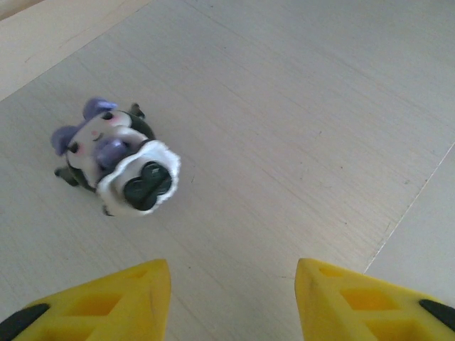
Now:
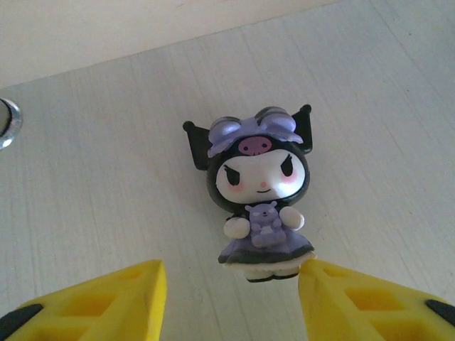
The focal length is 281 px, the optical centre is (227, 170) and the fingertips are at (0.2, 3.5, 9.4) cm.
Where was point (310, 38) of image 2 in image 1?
[135, 39]
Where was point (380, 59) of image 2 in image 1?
[196, 33]
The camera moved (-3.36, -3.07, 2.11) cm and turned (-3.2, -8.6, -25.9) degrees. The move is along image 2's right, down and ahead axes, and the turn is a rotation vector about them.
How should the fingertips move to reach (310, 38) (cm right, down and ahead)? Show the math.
In image 1: (135, 39)
Lens distortion: small
Without the rotation = (135, 39) rotated by (3.2, 8.6, 25.9) degrees = (246, 5)
Disparity in x = 246 - 310 = -64 px
Pixels from centre = 246 - 227 = 19 px
Depth = (focal length · move right - pixels from centre · move ahead) / disparity = (281 · (-3.36) - 19 · 2.11) / (-64) = (-944.16 - 40.09) / (-64) = -984.25 / (-64) = 15.4 cm
Right of the camera = (x - centre x) · depth / focal length = (310 - 227) · 15.4 / 281 = 4.5 cm
Down from the camera = (y - centre y) · depth / focal length = (38 - 170) · 15.4 / 281 = -7.2 cm
Offset = (right, down, depth) - fingertips = (4.5, -7.2, 15.4) - (0.2, 3.5, 9.4) = (4.3, -10.7, 6.0) cm
Between the fingers? no
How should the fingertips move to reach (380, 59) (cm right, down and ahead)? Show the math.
In image 1: (196, 33)
Lens distortion: small
Without the rotation = (196, 33) rotated by (3.2, 8.6, 25.9) degrees = (306, 22)
Disparity in x = 306 - 380 = -74 px
Pixels from centre = 306 - 227 = 79 px
Depth = (focal length · move right - pixels from centre · move ahead) / disparity = (281 · (-3.36) - 79 · 2.11) / (-74) = (-944.16 - 166.69) / (-74) = -1110.85 / (-74) = 15.0 cm
Right of the camera ≈ 8.3 cm
Down from the camera ≈ -6.0 cm
Offset = (right, down, depth) - fingertips = (8.3, -6.0, 15.0) - (0.2, 3.5, 9.4) = (8.1, -9.5, 5.6) cm
Between the fingers? no
